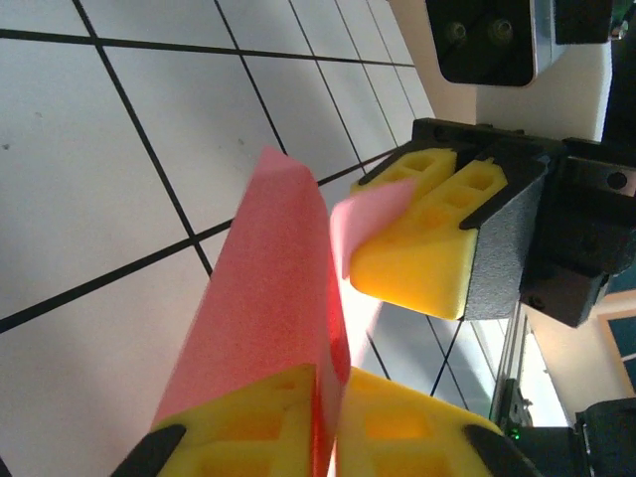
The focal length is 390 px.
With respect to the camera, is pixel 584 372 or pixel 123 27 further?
pixel 584 372

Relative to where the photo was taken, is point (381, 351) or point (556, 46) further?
point (381, 351)

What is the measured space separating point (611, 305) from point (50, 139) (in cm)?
73.7

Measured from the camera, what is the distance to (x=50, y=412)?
127 mm

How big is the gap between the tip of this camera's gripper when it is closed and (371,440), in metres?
0.034

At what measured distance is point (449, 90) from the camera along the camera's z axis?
607 mm

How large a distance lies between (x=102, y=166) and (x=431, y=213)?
0.438 ft

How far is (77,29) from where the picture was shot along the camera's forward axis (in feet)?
0.563

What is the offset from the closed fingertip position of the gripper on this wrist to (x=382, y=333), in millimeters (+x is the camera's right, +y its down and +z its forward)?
(49, 36, 204)

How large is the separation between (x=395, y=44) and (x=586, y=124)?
0.438 metres

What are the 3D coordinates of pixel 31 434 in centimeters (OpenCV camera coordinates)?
(-8.9, 6.1, 12.2)

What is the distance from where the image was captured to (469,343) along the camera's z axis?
0.434 m

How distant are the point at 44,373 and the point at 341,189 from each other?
0.228 metres

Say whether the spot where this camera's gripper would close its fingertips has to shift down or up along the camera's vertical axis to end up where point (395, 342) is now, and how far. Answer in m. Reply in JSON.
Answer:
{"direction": "down", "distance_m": 0.046}

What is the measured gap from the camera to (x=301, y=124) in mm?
292

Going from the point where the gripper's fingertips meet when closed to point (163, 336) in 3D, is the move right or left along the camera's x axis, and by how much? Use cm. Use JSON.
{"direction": "left", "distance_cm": 6.5}

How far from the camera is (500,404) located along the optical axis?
17.82 inches

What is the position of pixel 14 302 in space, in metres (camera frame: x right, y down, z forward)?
(-0.099, 0.020, 0.127)

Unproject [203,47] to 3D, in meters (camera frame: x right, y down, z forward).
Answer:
(-0.067, -0.115, 0.232)

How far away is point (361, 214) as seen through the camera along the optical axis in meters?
0.123

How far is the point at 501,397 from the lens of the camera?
46.1 cm

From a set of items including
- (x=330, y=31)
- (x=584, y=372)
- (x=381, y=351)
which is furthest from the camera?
(x=584, y=372)

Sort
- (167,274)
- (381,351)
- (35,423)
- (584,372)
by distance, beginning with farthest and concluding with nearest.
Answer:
(584,372) → (381,351) → (167,274) → (35,423)

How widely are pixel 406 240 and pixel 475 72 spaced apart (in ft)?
0.247

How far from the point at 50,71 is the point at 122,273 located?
0.285ft

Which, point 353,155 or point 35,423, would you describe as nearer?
point 35,423

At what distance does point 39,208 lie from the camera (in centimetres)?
14.1
